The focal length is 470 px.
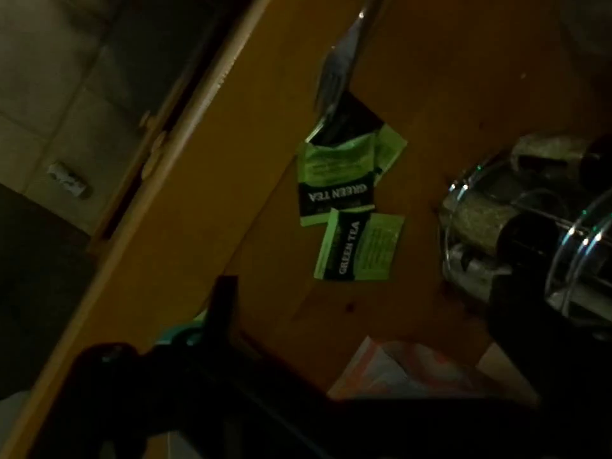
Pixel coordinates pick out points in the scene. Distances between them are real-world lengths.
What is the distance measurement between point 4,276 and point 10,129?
1.240ft

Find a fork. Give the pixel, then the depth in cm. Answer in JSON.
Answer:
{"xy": [337, 73], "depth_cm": 36.5}

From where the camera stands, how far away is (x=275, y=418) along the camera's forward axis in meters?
0.081

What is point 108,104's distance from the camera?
1.087m

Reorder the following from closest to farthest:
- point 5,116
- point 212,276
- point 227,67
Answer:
point 227,67
point 212,276
point 5,116

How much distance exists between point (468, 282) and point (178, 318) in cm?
25.3

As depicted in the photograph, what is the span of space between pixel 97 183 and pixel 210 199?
34.82 inches

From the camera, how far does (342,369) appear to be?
46.6 cm

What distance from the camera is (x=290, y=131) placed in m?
0.374

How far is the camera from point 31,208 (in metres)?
1.117

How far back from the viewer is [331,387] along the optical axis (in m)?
0.468

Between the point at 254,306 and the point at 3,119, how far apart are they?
0.959 meters

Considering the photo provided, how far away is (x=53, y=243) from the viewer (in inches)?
45.41

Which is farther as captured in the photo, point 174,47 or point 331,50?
point 174,47

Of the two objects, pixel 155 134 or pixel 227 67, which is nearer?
pixel 227 67

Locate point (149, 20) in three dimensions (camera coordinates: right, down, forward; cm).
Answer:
(-35.7, -47.8, 104.9)

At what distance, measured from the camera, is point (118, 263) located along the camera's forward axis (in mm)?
369

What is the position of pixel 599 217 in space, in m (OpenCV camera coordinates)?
(0.183, -0.008, 0.306)
